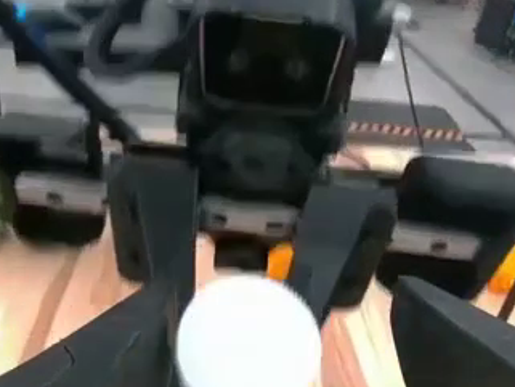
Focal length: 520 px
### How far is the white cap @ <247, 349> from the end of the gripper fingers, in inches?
0.8 in.

